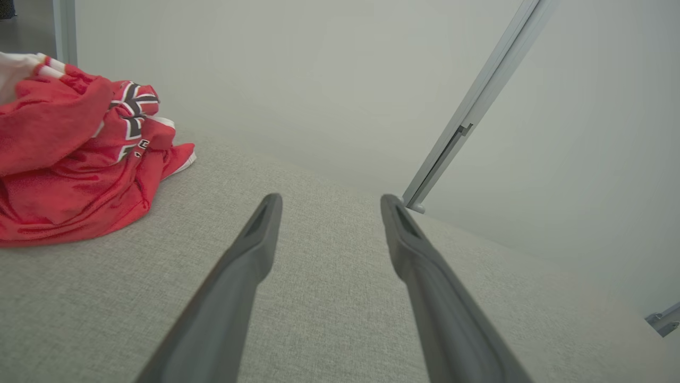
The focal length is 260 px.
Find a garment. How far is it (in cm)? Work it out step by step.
Position in the image: (91, 155)
Endpoints: (97, 76), (97, 235)
Span in pixels = 235 − 76 = 159 px
Real span ≈ 12.2 cm
Depth = focal length × real span ÷ span in pixels = 260 × 12.2 ÷ 159 = 19.9 cm
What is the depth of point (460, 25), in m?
0.55
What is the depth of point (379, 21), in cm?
55.5
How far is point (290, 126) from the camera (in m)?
0.69
